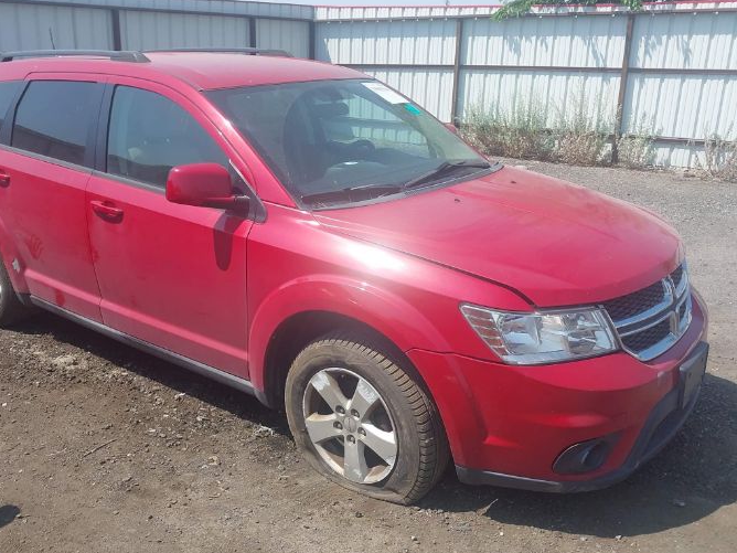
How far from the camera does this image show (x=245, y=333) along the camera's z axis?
140 inches

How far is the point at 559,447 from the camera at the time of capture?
2.91m

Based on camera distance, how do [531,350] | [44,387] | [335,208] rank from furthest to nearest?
1. [44,387]
2. [335,208]
3. [531,350]

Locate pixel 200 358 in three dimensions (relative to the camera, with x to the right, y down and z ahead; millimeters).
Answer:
(-859, 417, 3827)

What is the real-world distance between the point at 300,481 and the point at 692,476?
1.80m

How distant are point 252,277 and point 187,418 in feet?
3.57

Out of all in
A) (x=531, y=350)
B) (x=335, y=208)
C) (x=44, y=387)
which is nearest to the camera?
(x=531, y=350)

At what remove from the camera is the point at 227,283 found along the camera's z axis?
3551 mm

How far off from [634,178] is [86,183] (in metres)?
9.80

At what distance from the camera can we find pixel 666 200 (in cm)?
1019

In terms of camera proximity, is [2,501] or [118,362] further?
[118,362]

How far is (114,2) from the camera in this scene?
1369 centimetres

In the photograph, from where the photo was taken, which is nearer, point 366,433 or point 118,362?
point 366,433

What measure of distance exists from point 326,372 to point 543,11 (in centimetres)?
1195

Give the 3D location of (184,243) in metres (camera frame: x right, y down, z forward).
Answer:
(-0.90, -0.16, 3.65)

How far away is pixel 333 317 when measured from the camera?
3251 mm

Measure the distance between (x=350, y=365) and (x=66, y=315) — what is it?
2.21m

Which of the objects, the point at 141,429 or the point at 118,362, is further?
the point at 118,362

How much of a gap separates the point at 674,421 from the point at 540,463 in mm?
732

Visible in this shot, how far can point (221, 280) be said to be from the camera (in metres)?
3.57

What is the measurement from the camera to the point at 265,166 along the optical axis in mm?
3500

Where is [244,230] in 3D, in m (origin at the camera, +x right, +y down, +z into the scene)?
(-0.57, -0.21, 3.46)

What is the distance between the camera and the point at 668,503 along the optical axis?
3.34 meters
